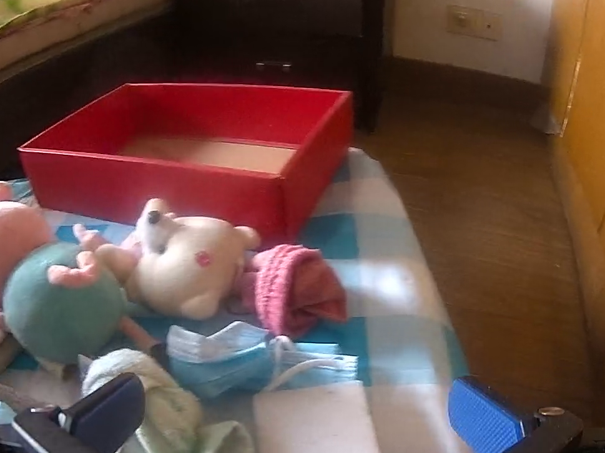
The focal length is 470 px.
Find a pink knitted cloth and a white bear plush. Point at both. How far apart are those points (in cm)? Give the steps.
Pink knitted cloth: at (294, 287), depth ≈ 26.4 cm
White bear plush: at (187, 263), depth ≈ 27.6 cm
Gap in the image plane ≈ 6.6 cm
Depth gap = 27.6 - 26.4 = 1.2 cm
Straight-line distance = sqrt(gap in the image plane^2 + depth gap^2) = sqrt(6.6^2 + 1.2^2) = 6.7 cm
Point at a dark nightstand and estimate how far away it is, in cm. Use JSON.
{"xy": [288, 5], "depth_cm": 93.5}
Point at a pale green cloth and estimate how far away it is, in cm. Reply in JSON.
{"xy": [169, 412], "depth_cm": 20.2}
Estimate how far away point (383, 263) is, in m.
0.33
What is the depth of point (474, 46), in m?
1.19
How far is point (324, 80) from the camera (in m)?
1.04
